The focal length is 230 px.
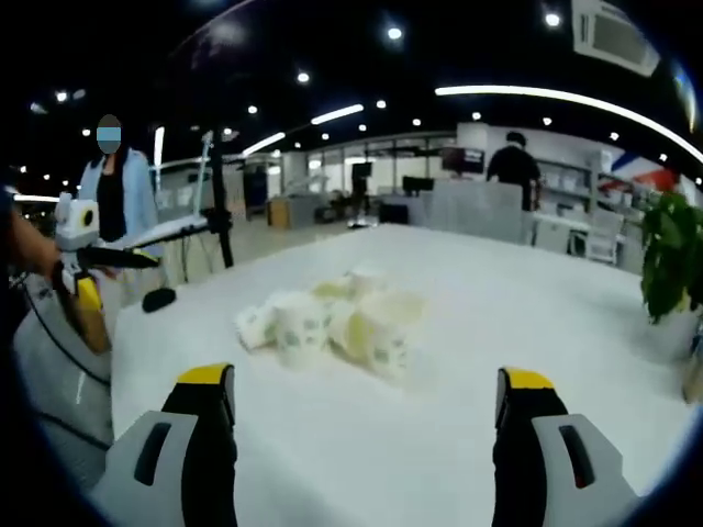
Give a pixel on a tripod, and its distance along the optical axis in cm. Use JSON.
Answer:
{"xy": [221, 209], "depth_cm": 65.6}

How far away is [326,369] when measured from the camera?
0.258m

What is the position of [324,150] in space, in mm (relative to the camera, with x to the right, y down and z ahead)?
(-934, -2831, 5135)

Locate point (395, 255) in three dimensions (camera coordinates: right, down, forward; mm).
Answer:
(98, -34, 686)

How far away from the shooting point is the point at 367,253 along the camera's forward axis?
708 mm

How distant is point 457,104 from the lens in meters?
3.561

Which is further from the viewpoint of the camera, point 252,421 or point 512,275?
point 512,275

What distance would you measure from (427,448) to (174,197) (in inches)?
255.29

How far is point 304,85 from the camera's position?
2950 millimetres

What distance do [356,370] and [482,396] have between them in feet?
0.494

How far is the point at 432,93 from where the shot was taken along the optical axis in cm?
328.7

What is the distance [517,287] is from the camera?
0.452 metres

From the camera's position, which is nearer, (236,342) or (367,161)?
(236,342)

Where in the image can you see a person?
(110, 187)

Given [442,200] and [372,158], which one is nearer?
[442,200]

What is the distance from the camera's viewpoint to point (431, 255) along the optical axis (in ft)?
2.265

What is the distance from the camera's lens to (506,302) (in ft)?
1.279

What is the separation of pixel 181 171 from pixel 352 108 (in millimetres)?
4366

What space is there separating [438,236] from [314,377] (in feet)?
2.695
